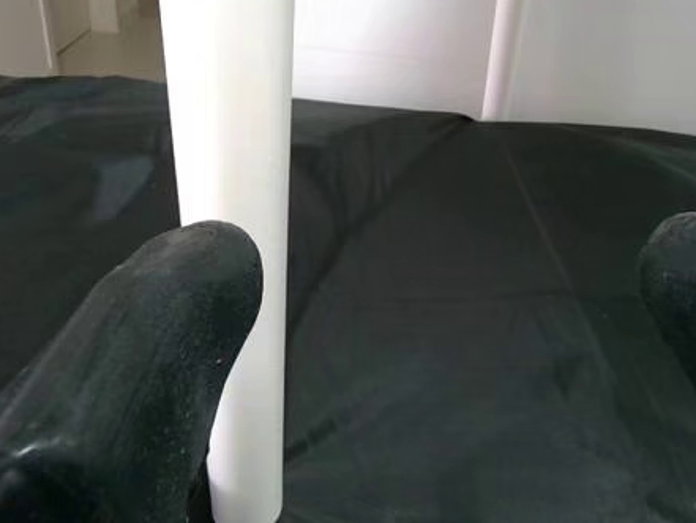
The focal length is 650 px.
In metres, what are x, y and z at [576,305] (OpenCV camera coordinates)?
(0.142, 0.027, 0.389)

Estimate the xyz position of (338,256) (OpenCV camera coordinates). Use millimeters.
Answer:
(-5, -3, 398)

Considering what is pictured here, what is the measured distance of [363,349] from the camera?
33.4 cm

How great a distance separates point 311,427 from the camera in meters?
0.292

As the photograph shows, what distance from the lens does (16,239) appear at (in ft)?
1.272

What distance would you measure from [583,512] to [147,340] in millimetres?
254

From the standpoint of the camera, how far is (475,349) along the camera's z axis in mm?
344

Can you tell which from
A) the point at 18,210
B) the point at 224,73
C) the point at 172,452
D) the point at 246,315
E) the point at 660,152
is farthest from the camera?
the point at 660,152

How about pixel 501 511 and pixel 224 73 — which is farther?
pixel 501 511

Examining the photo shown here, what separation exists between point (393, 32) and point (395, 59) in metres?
0.027

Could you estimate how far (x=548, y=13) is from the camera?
2.015 ft

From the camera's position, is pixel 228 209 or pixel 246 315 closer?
pixel 246 315

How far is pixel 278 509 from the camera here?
251 mm

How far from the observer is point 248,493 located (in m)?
0.233

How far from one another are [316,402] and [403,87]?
0.428m

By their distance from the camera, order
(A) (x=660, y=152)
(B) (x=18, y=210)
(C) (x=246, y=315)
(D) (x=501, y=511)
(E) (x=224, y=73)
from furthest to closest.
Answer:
(A) (x=660, y=152)
(B) (x=18, y=210)
(D) (x=501, y=511)
(E) (x=224, y=73)
(C) (x=246, y=315)

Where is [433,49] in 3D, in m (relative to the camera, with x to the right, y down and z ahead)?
(0.086, -0.214, 0.630)

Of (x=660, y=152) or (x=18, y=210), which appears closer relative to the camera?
(x=18, y=210)

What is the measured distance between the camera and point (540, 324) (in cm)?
36.9

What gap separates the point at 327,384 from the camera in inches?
12.31

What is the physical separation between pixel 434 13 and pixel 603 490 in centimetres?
48.1

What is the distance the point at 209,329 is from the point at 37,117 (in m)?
0.522

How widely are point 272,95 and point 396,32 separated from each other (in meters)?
0.501
